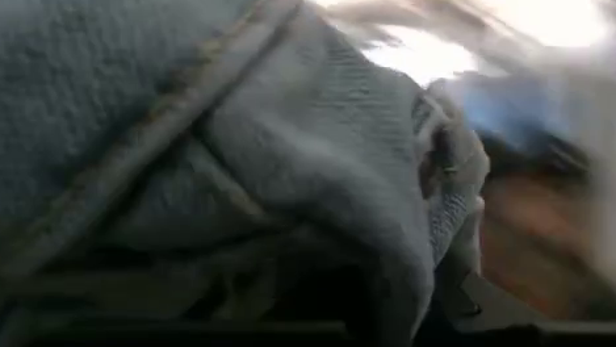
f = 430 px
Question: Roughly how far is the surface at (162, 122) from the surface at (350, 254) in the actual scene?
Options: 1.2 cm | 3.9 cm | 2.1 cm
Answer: 3.9 cm

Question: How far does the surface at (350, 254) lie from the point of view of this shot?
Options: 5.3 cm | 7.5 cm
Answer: 7.5 cm

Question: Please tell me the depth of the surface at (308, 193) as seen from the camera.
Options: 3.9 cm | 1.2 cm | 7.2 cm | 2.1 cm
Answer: 7.2 cm

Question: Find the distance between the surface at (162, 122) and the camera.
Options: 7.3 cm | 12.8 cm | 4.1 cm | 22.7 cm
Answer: 7.3 cm

